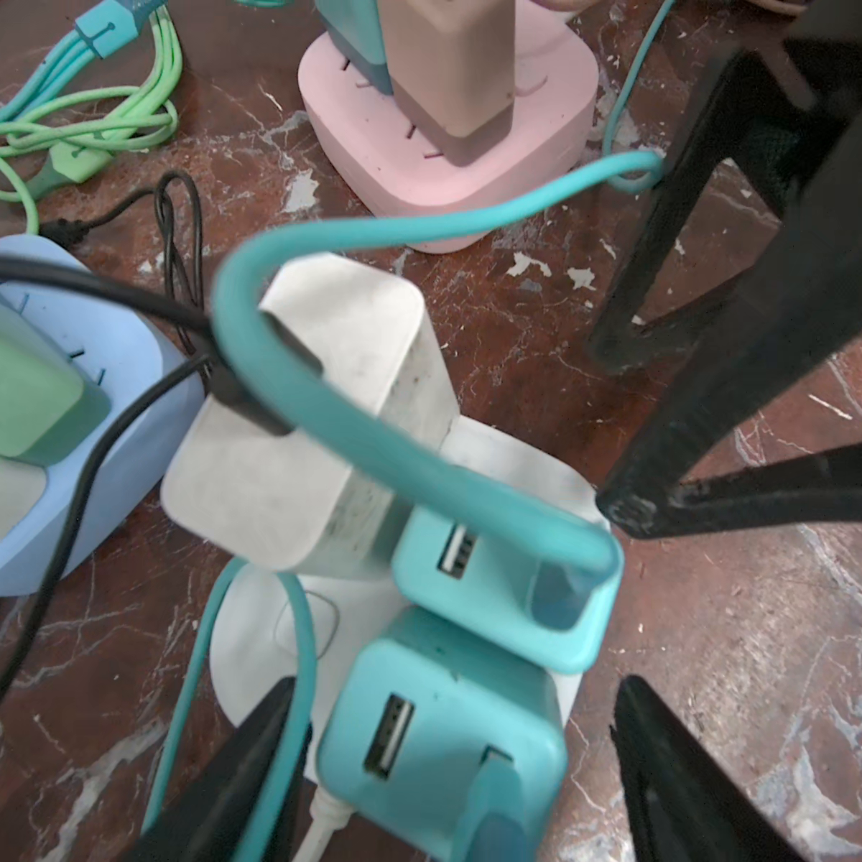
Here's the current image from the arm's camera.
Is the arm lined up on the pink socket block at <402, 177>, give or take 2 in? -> no
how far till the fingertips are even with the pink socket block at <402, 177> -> 13.0 cm
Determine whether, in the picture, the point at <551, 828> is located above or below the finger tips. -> below
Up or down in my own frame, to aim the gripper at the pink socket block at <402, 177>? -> up
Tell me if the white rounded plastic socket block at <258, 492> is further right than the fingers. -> no
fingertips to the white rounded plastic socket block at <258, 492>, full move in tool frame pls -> 3.4 cm to the left, 4.1 cm up, 0.9 cm forward
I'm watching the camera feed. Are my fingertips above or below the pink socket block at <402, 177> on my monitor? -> below
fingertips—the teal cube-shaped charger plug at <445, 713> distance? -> 1.4 cm
